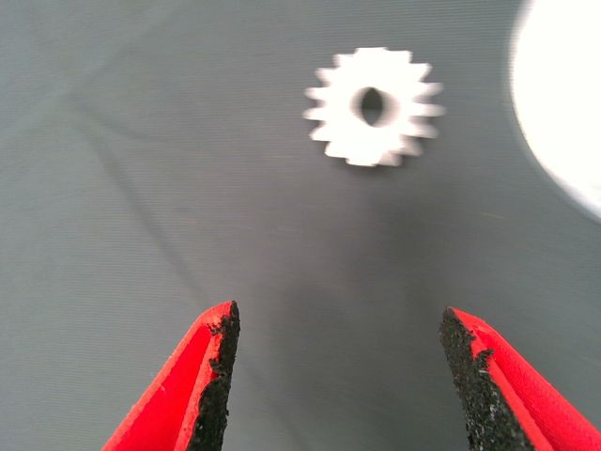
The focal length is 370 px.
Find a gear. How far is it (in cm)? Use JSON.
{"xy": [380, 69], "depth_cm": 13.3}
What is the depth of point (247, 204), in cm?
15.7
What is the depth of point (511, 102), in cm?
14.5
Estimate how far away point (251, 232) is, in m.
0.157
